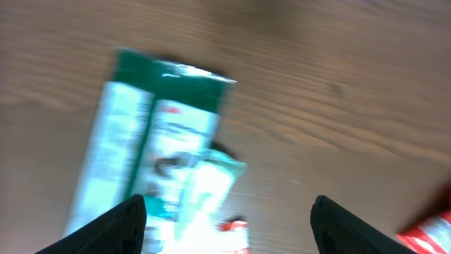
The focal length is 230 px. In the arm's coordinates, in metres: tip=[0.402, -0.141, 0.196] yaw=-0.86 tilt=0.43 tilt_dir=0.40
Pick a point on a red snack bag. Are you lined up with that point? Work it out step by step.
Red snack bag: pixel (426, 238)
Going straight down, the gripper lands at: (205, 149)
Gap right in the picture ≈ 0.309 m
Gap up in the picture ≈ -0.129 m
Picture right, in the arm's axes = (cos(yaw), sin(yaw)) = (cos(-0.86), sin(-0.86)) = (0.652, -0.758)
Picture up, in the arm's axes = (-sin(yaw), cos(yaw)) = (0.758, 0.652)
Move = gap right * picture right + gap up * picture up = 0.309 * (0.652, -0.758) + (-0.129) * (0.758, 0.652) = (0.104, -0.318) m
Goal = tip + move = (0.402, -0.141) + (0.104, -0.318) = (0.506, -0.459) m
Distance to move = sqrt(0.104^2 + (-0.318)^2) = 0.335 m
Lined up (within 0.02 m)? 0.335 >= 0.02, so no
